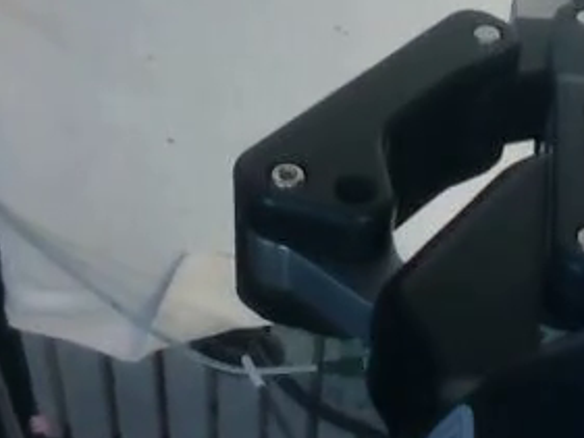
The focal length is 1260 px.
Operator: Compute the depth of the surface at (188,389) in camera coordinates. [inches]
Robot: Roughly 40 inches from the viewpoint.
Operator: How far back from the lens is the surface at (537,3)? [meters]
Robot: About 0.20 meters from the camera.
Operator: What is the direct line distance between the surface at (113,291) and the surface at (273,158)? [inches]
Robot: Around 30 inches.
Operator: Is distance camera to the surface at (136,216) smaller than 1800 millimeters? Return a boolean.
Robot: true
